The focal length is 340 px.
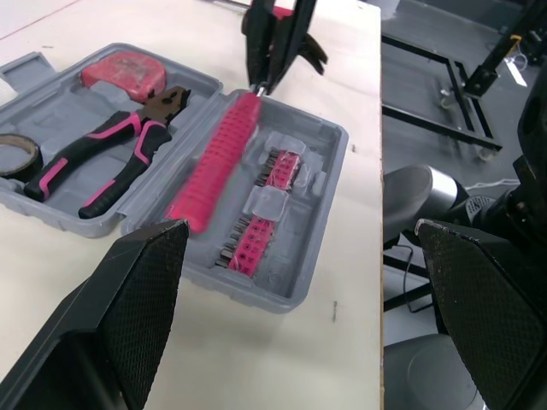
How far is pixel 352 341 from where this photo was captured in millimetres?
213

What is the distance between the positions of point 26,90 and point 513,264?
0.32 m

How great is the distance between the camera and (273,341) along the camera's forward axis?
199 mm

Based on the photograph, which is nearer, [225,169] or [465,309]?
[465,309]

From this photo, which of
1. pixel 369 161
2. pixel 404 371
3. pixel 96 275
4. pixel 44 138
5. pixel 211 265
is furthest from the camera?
pixel 369 161

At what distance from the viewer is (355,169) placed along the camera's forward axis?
326mm

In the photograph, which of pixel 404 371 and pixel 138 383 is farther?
pixel 404 371

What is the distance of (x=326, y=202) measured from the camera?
10.19 inches

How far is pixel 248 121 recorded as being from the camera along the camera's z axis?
0.23m

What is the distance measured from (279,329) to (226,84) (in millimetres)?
261

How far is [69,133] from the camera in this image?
253mm

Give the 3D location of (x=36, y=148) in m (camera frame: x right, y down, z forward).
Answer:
(-0.166, -0.038, 0.235)

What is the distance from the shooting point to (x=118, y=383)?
0.201 ft

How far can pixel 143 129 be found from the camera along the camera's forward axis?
274 mm

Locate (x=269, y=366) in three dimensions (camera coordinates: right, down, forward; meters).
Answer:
(-0.002, 0.092, 0.190)

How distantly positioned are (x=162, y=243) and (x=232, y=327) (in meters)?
0.13

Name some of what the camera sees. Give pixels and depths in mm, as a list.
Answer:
- pink-handled pliers (150,143): 256 mm
- red tape measure (123,73): 300 mm
- tape roll (16,153): 232 mm
- pink bit racks (256,230): 227 mm

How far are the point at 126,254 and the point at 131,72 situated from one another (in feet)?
0.93
